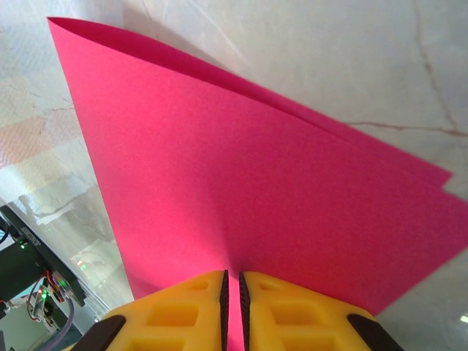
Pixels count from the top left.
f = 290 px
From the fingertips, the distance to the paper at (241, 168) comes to 45 mm.
